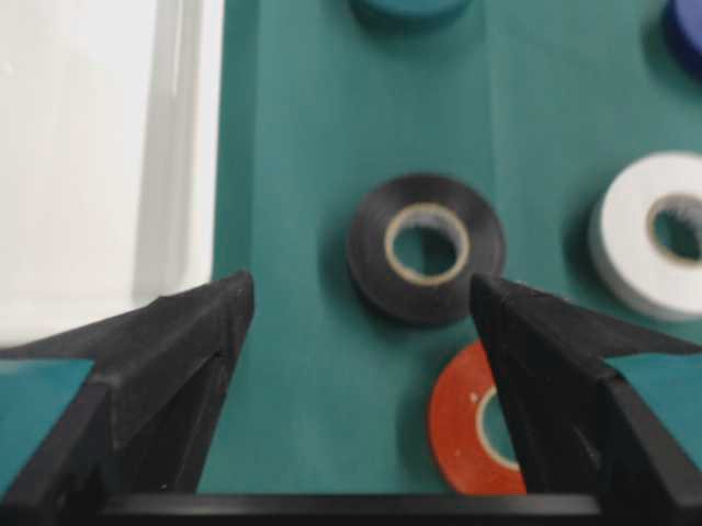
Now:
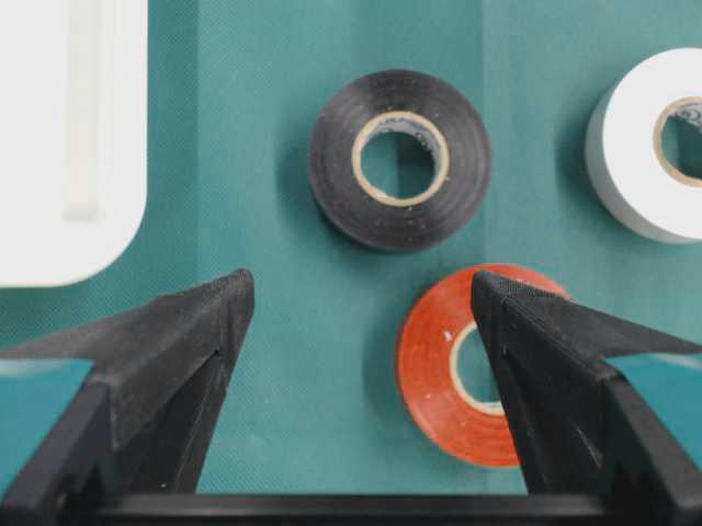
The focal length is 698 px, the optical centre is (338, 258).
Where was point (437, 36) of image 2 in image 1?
[455, 148]
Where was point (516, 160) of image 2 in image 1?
[527, 250]
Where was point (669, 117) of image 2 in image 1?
[660, 213]
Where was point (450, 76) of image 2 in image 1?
[467, 180]
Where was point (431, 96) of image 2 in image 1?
[452, 194]
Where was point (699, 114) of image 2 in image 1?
[684, 211]
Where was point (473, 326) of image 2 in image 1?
[495, 389]
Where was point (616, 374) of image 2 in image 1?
on the gripper
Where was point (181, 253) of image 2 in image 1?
hidden
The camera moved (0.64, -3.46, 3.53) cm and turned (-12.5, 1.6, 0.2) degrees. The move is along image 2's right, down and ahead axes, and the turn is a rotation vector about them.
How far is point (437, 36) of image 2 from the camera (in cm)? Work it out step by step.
Same point in image 1: (455, 148)
Lens distortion: small
Without the rotation = (455, 148) rotated by (12.5, -1.6, -0.2) degrees = (441, -16)
Parallax in y = -16 - 36 = -52 px
Pixels from centre = -16 - 258 = -274 px
Depth = (focal length * move down - pixels from centre * move ahead) / parallax = (698 * (-3.46) - (-274) * 3.53) / (-52) = (-2415.08 - (-967.22)) / (-52) = -1447.86 / (-52) = 27.8 cm
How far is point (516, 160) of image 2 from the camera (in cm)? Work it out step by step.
Same point in image 1: (527, 250)
Lens distortion: small
Without the rotation = (527, 250) rotated by (12.5, -1.6, -0.2) degrees = (511, 95)
Parallax in y = 95 - 160 = -65 px
Pixels from centre = 95 - 258 = -163 px
Depth = (focal length * move down - pixels from centre * move ahead) / parallax = (698 * (-3.46) - (-163) * 3.53) / (-65) = (-2415.08 - (-575.39)) / (-65) = -1839.69 / (-65) = 28.3 cm
